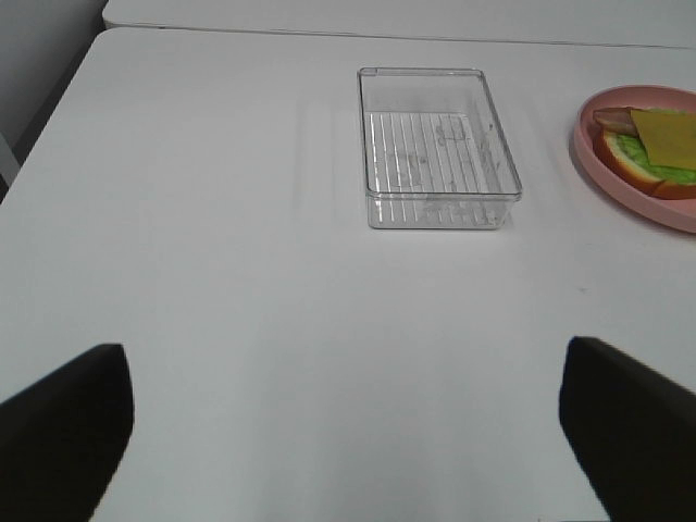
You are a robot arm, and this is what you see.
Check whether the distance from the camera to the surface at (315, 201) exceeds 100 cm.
no
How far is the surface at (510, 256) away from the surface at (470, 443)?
17.1 cm
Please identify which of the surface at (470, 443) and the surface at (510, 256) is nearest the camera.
the surface at (470, 443)
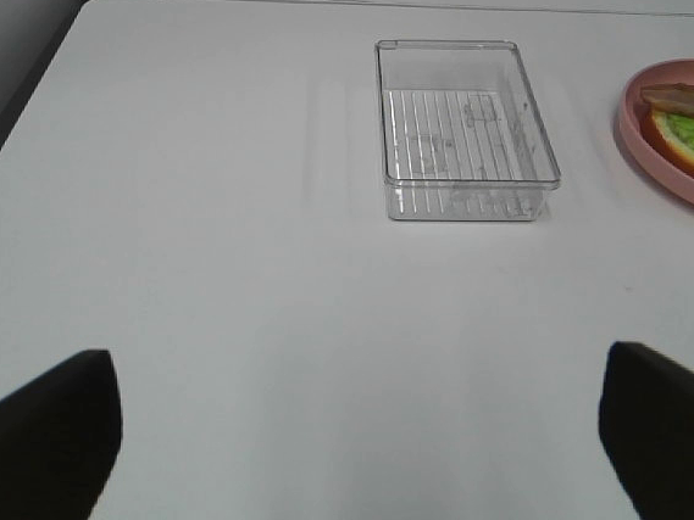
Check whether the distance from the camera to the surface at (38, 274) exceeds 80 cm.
no
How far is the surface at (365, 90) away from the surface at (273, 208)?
17.6 cm
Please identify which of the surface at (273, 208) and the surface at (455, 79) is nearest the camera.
the surface at (273, 208)
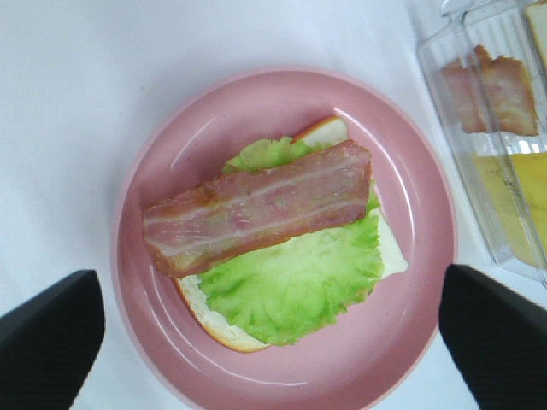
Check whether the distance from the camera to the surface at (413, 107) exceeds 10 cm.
yes
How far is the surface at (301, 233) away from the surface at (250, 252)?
3.0 cm
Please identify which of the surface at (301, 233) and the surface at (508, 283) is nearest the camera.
the surface at (301, 233)
